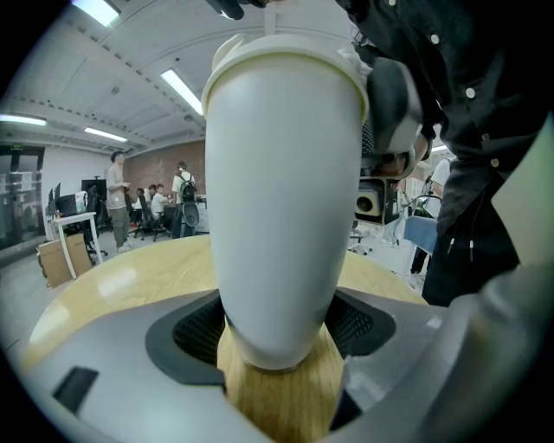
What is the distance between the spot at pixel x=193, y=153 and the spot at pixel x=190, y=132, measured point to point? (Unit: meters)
0.691 meters
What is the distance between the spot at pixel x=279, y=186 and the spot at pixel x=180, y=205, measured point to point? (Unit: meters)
2.904 meters
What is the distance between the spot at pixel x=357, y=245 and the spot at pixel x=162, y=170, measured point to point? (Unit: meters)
5.616 meters
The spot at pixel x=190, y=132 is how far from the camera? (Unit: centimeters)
298.8 centimeters
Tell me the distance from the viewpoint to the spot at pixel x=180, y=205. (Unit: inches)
87.6 inches
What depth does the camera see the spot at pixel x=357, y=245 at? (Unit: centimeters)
236.3 centimeters
